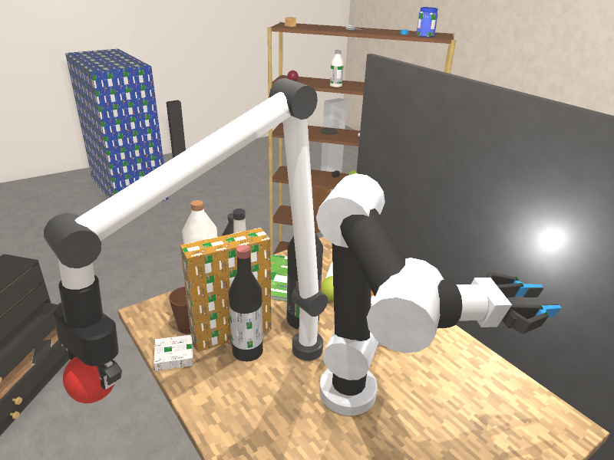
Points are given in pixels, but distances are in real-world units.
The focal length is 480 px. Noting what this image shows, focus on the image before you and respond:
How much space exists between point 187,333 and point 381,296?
2.360ft

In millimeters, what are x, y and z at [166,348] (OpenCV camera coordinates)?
(-337, 285, 1165)

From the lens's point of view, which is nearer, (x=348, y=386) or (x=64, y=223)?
(x=64, y=223)

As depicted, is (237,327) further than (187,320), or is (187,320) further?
(187,320)

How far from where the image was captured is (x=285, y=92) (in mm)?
826

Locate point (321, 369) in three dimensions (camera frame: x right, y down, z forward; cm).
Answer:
(3.4, 33.4, 115.6)

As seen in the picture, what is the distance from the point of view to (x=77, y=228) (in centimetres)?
66.4

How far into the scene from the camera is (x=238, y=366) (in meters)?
1.16

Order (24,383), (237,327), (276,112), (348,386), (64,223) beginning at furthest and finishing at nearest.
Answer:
(24,383) > (237,327) > (348,386) > (276,112) > (64,223)

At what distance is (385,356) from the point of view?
3.943 feet

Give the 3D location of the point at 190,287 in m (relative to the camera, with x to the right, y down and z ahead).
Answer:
(-0.262, 0.131, 1.093)

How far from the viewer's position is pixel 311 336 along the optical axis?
1158mm

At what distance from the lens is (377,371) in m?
1.16

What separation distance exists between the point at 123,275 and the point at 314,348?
1919 millimetres

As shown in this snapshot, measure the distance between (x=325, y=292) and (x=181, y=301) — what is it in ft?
1.27

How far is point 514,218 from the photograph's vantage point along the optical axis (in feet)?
3.96

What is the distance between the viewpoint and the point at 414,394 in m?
1.10

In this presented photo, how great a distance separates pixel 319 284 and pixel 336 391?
0.904ft

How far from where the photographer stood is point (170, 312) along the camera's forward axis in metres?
1.32

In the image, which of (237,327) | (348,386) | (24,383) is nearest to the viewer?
(348,386)

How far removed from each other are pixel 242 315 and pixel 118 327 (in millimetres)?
1540

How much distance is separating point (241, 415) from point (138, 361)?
1.34 m

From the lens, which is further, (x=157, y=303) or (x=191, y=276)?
(x=157, y=303)
